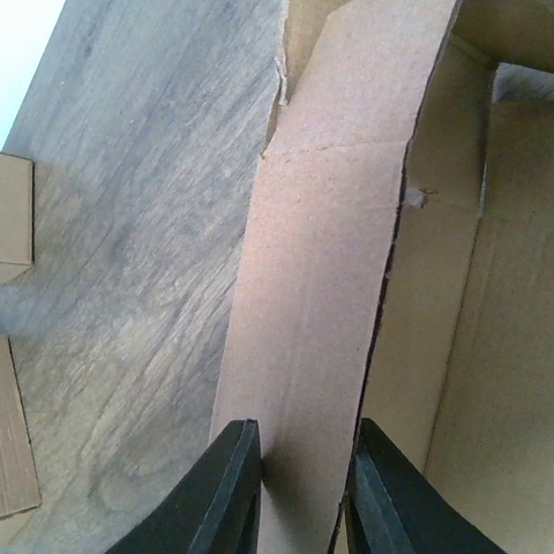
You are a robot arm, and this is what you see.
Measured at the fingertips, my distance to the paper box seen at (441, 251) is 8.6 cm.
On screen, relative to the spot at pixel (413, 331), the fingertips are lower.
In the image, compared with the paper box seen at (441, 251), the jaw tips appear lower.
